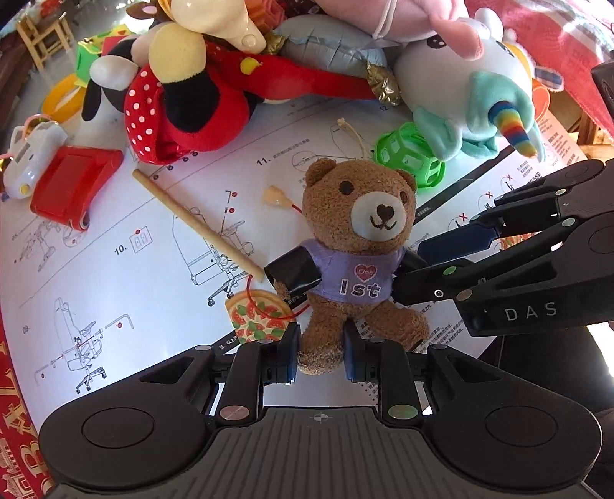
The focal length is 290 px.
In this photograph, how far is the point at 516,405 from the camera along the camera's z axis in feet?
0.173

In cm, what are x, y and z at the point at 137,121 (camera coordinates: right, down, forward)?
(-12.3, -9.4, 14.9)

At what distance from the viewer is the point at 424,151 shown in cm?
19.4

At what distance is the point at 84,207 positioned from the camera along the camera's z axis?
175 millimetres

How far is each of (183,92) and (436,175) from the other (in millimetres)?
201

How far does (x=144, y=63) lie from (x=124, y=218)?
122 mm

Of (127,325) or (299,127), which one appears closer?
(127,325)

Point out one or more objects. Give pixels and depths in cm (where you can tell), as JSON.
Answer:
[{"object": "small wooden chair", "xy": [44, 34]}, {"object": "white printed instruction sheet", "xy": [161, 238], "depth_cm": 18.8}, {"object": "lilac shirt", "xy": [350, 274], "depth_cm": 13.7}]

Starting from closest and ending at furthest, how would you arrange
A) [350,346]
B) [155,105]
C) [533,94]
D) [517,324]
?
[517,324], [350,346], [155,105], [533,94]

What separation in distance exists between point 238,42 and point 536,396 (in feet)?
0.746

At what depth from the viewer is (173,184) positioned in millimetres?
203

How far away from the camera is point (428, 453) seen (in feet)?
0.150

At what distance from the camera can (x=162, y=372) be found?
75mm

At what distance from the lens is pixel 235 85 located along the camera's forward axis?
168 millimetres

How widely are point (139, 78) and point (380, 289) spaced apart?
0.203 metres

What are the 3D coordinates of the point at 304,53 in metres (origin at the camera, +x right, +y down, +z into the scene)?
(-0.011, -0.153, 0.171)

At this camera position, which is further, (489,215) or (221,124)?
(221,124)

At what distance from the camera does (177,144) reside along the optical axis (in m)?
0.192
